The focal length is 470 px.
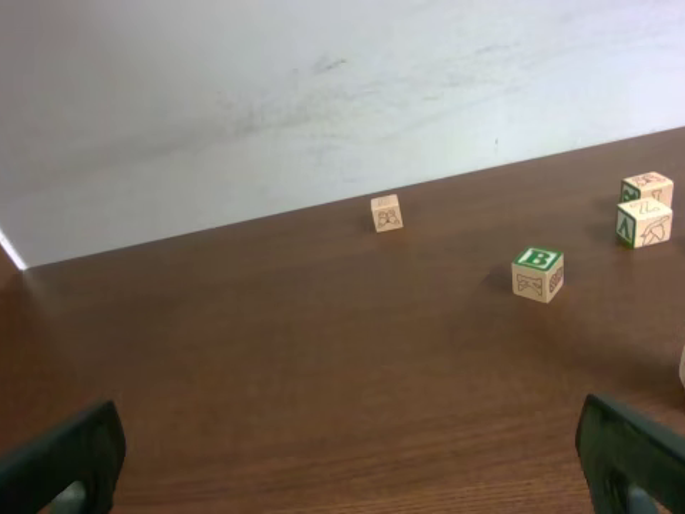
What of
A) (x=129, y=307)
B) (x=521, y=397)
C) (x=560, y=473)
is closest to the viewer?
(x=560, y=473)

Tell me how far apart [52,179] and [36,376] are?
0.999 feet

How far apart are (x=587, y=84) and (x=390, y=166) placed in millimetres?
255

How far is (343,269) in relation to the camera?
479 mm

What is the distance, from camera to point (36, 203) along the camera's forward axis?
0.65m

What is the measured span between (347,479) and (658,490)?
0.23 metres

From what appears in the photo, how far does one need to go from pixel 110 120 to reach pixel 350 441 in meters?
0.51

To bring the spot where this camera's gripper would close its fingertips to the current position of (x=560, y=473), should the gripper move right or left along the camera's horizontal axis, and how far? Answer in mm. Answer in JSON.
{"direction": "right", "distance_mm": 116}

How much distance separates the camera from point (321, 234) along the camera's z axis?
559 millimetres

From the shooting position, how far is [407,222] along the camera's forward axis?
1.741ft

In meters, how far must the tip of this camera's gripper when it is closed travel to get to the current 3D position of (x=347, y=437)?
0.22

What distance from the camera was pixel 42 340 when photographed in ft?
1.65

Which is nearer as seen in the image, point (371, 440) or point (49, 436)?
point (49, 436)

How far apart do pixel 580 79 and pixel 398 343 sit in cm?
41.1

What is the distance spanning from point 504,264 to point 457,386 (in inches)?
5.89

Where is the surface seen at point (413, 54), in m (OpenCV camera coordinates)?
(0.083, -0.236, 0.538)

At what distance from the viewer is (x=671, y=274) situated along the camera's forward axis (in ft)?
1.15

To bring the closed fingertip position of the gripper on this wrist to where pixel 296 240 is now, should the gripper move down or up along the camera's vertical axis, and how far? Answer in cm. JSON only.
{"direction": "up", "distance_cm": 5.4}

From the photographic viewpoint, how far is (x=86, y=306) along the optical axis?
21.50 inches

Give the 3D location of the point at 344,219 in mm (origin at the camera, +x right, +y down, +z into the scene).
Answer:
(3, -47, 578)

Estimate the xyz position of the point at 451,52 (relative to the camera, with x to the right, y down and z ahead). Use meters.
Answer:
(0.127, -0.238, 0.535)

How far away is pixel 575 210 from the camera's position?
0.46 metres

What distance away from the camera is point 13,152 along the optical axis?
2.020 feet

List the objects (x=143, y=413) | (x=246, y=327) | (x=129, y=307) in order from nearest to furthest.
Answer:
(x=143, y=413), (x=246, y=327), (x=129, y=307)

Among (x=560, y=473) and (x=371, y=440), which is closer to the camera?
(x=560, y=473)

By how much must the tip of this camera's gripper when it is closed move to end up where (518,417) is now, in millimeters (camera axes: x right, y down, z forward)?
(107, 64, 184)

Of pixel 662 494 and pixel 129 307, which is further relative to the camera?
pixel 129 307
